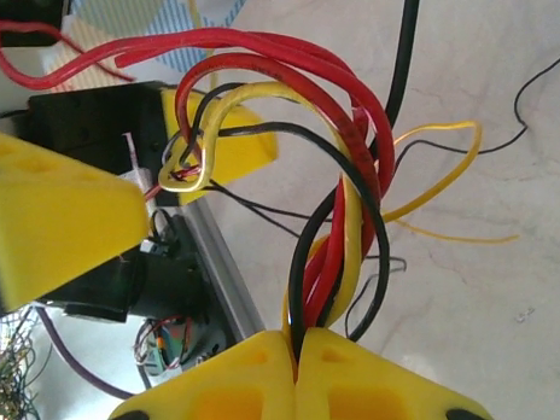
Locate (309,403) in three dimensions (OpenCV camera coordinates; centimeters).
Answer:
(0.4, 2.7, 6.8)

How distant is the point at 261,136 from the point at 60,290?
261 millimetres

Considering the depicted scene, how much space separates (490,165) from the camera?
0.30 metres

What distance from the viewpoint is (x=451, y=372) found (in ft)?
0.92

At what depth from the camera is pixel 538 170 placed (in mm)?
274

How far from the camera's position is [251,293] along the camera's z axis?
17.15 inches

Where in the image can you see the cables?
(348, 191)

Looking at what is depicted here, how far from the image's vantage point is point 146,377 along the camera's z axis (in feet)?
1.67

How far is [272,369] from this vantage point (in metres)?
0.08

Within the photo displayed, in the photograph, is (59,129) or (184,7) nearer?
(59,129)

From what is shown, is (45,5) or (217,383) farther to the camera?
(45,5)

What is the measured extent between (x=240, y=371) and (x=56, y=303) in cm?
36.9

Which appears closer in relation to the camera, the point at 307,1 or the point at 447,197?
the point at 447,197

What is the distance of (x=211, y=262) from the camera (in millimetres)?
481

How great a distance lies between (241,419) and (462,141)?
28.5 cm

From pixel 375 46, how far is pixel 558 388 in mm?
289

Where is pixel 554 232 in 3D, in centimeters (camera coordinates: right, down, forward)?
(15.2, 1.2, 25.9)

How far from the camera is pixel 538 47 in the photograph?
0.29 m
